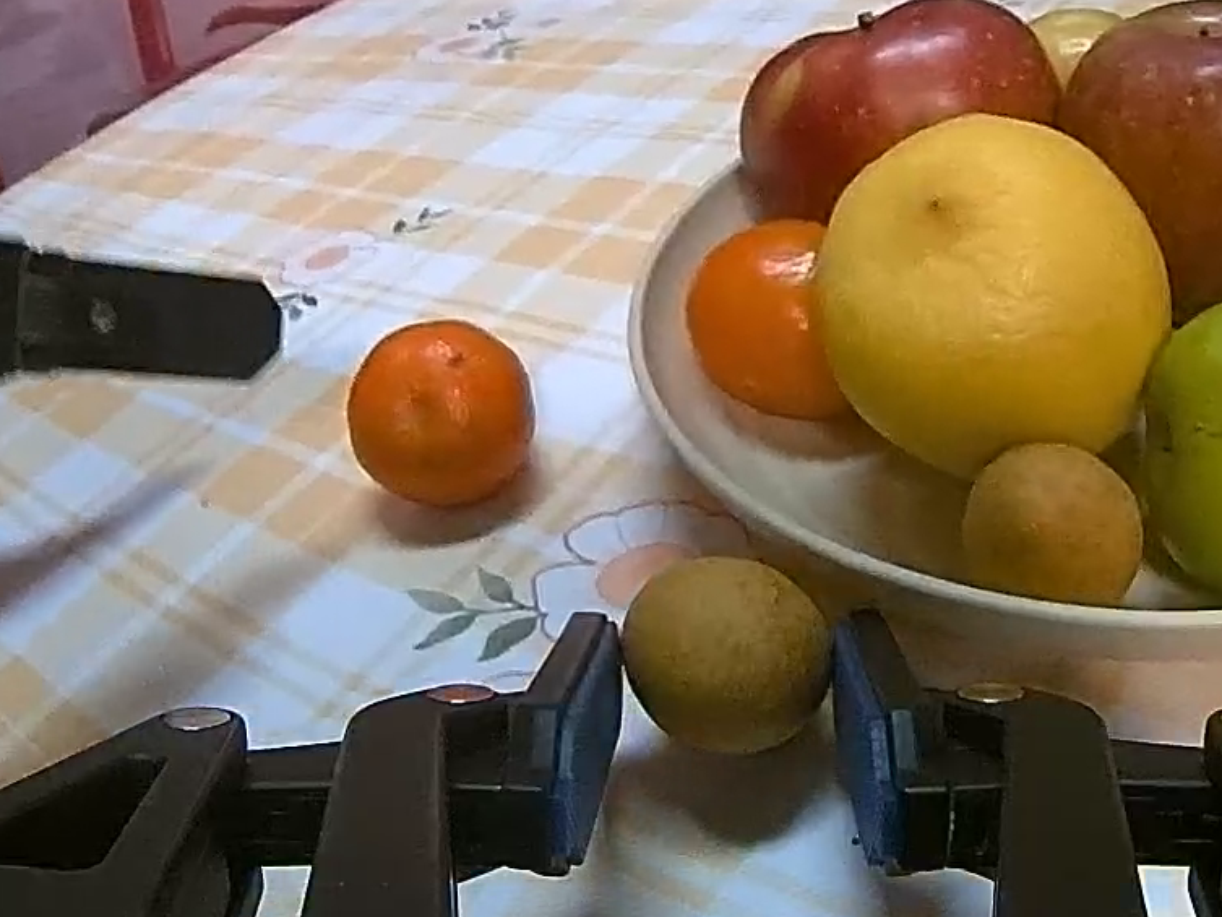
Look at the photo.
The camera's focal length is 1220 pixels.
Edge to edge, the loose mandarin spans 1.4 inches.
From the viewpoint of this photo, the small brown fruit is 5.2 inches away.
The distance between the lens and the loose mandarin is 8.6 inches.
